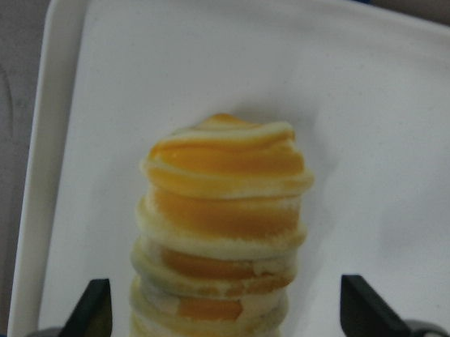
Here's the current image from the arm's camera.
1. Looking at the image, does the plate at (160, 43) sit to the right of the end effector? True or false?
False.
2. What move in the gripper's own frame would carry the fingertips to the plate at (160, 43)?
2.6 cm to the left, 10.1 cm up, 0.6 cm forward.
